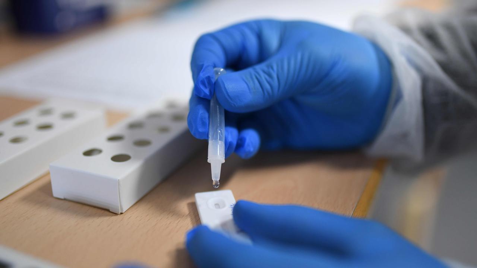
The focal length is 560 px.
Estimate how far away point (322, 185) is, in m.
0.324
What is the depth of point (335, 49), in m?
0.342
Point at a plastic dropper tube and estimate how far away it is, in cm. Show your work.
Location: (216, 135)
Edge pixels: (215, 187), (217, 67)
Size in the image = sqrt((217 - 215)^2 + (187 - 67)^2) = 120 px
True size: about 6.3 cm
Depth = focal length * true size / size in the image = 560 * 6.3 / 120 = 29.4 cm
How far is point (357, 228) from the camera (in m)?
0.251
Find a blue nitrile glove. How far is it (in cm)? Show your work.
Location: (290, 86)
Edge pixels: (194, 81), (389, 91)
Size in the image = sqrt((389 - 194)^2 + (91 - 81)^2) = 195 px
True size: about 12.1 cm
Depth = focal length * true size / size in the image = 560 * 12.1 / 195 = 34.7 cm
